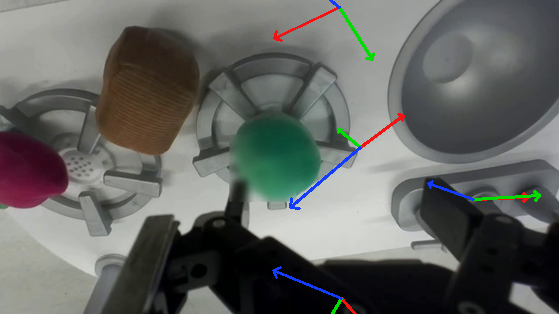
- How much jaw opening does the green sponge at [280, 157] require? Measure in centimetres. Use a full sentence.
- The span of the green sponge at [280, 157] from edge to edge is 6.2cm.
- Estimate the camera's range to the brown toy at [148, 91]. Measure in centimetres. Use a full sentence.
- The brown toy at [148, 91] has a depth from the camera of 19.3cm.
